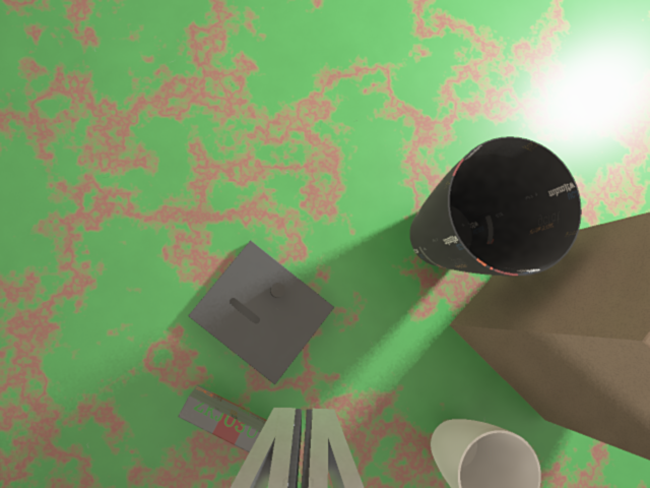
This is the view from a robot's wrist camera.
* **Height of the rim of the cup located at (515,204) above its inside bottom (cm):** 14.8 cm
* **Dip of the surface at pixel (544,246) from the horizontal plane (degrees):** 85°
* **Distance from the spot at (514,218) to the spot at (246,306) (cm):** 24.7 cm
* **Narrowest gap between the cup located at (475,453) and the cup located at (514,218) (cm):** 11.9 cm
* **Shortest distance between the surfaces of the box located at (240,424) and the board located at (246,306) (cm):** 3.1 cm
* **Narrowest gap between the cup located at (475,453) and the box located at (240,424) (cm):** 13.4 cm
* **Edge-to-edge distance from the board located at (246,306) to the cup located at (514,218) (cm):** 9.3 cm
